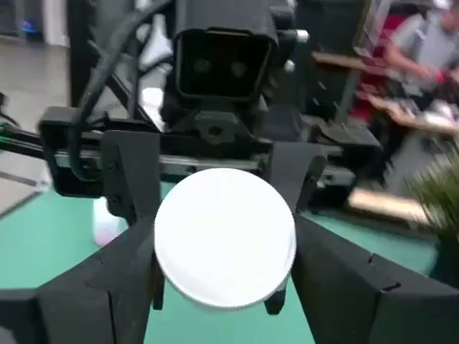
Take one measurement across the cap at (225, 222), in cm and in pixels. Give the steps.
True span: about 4.5 cm
Endpoints: (225, 168), (225, 309)
Span in pixels = 309 - 168 = 141 px
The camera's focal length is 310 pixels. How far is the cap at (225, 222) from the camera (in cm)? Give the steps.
Distance = focal length * true span / span in pixels = 310 * 4.5 / 141 = 9.9 cm
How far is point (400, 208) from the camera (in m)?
0.587
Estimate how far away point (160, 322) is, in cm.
32.2
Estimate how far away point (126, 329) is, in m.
0.070
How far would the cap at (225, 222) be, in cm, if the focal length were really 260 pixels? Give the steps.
Distance = focal length * true span / span in pixels = 260 * 4.5 / 141 = 8.3 cm
